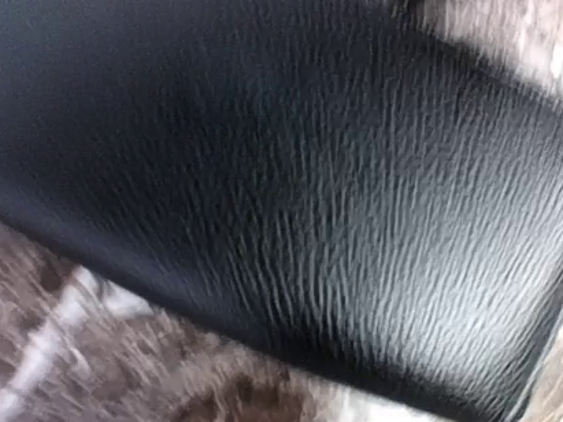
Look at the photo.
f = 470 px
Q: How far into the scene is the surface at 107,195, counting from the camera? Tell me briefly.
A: The surface at 107,195 sits about 11.5 centimeters away.
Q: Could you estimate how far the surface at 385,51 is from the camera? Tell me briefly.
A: 12.2 centimeters or so.
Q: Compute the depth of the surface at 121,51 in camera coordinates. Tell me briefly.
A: Around 12.1 centimeters.
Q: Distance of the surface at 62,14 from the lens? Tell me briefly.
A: Looks like 12.2 centimeters.
